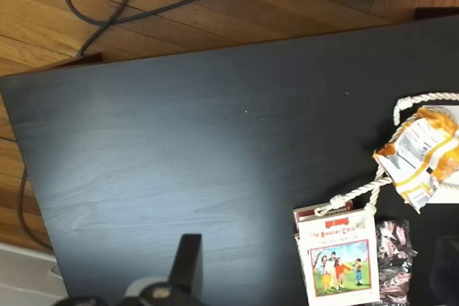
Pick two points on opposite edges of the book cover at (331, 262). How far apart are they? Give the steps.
Actual span ≈ 13.2 cm
Endpoints: (303, 267), (375, 255)
Apparent span = √((375 - 303)² + (267 - 255)²) = 73 px
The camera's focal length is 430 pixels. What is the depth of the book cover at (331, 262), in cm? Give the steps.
Depth = focal length × actual span / apparent span = 430 × 13.2 / 73 = 77.8 cm
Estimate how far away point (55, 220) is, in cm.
79.4
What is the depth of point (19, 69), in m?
1.19
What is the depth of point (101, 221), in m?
0.80
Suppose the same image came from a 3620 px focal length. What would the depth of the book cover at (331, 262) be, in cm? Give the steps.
Depth = focal length × actual span / apparent span = 3620 × 13.2 / 73 = 654.6 cm
